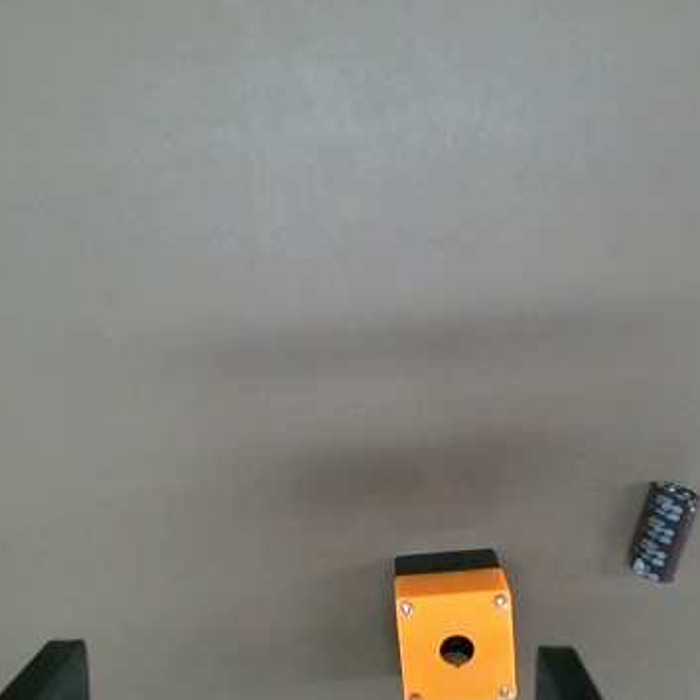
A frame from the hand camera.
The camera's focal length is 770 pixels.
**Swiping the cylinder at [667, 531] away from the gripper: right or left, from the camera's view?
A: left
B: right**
B

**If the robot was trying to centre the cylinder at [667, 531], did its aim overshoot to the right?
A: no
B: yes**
A

